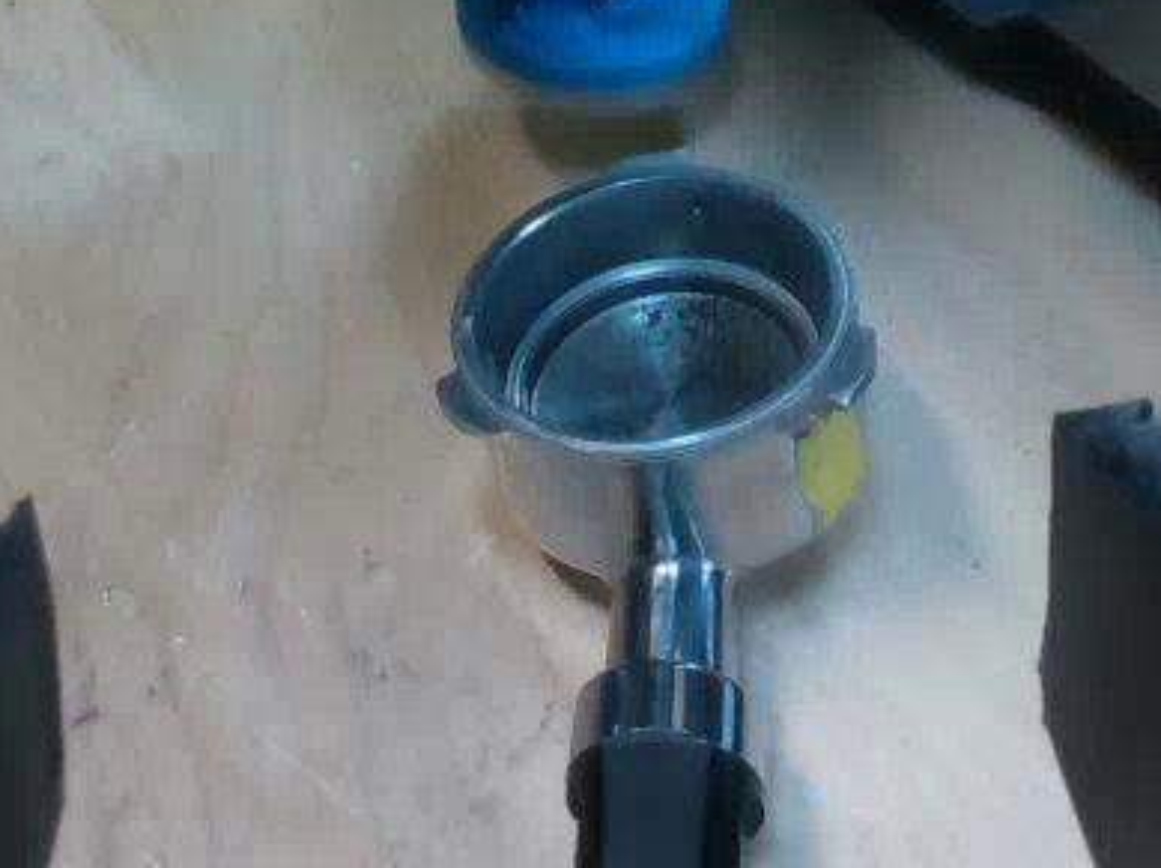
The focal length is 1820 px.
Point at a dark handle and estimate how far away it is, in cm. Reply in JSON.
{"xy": [661, 800], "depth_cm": 23.0}
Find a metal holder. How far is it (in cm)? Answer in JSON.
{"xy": [661, 338], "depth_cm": 28.5}
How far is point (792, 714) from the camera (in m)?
0.263
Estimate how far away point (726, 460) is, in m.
0.246
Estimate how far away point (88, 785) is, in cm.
26.5
